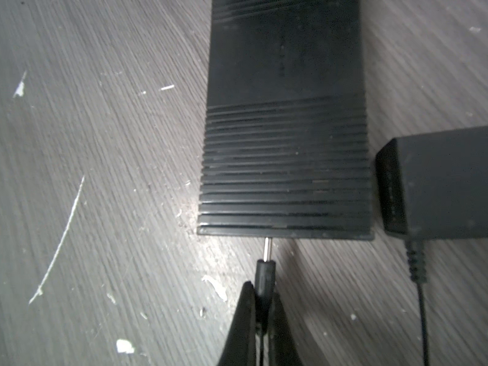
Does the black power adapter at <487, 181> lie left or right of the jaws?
right
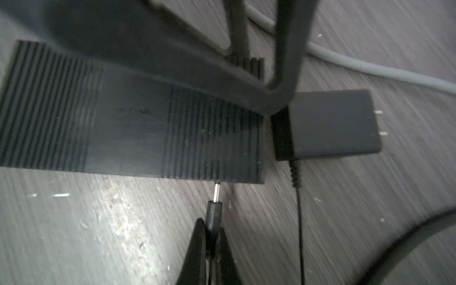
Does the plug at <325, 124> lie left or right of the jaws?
right
